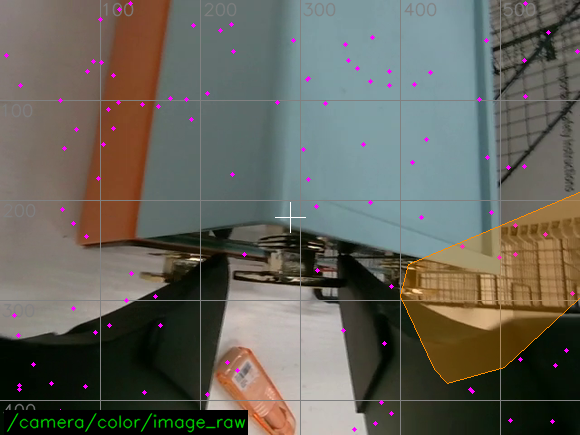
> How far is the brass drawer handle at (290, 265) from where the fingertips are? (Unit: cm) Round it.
Roughly 3 cm.
